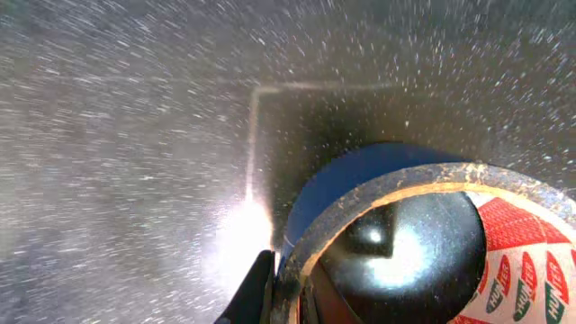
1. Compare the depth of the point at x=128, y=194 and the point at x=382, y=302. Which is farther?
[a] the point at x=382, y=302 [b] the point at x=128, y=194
b
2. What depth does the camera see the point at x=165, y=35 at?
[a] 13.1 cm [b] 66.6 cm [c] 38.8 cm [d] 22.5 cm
a
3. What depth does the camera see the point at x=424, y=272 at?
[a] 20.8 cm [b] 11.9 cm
b
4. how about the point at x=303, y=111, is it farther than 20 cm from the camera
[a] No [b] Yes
a
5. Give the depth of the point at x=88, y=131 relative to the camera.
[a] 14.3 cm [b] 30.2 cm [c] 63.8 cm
a
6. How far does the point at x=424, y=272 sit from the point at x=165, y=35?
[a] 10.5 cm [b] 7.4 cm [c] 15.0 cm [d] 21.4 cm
c
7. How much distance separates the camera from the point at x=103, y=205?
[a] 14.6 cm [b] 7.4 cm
a
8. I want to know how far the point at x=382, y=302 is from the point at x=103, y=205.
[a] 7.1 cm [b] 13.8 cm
b
